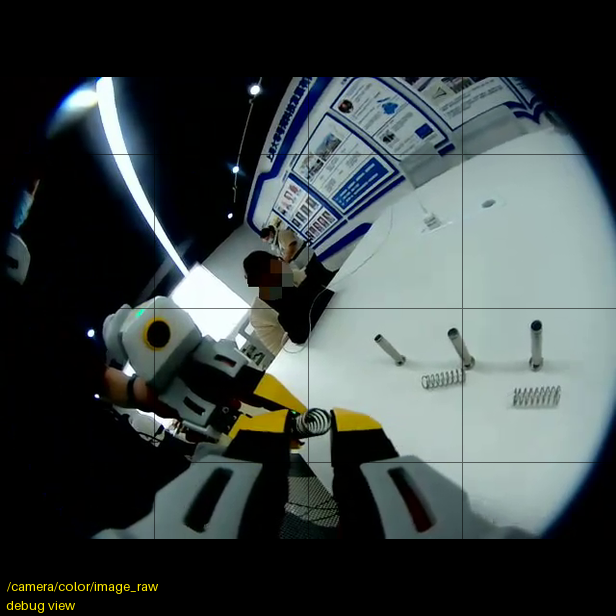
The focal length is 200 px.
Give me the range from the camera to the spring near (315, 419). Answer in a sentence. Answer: The camera is 0.105 metres from the spring near (315, 419).
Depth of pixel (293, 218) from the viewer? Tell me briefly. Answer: Around 3.447 metres.
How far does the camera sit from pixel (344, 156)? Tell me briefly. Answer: Looks like 1.840 metres.
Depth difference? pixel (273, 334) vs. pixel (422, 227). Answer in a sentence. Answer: Depth difference is 0.548 metres.
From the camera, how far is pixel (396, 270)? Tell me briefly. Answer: Roughly 0.450 metres.
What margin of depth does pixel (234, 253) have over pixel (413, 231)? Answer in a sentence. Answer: That's about 3.927 metres.
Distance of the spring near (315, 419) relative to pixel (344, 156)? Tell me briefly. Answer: Straight line: 2.639 metres.
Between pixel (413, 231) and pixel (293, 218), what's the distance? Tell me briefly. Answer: ~3.372 metres
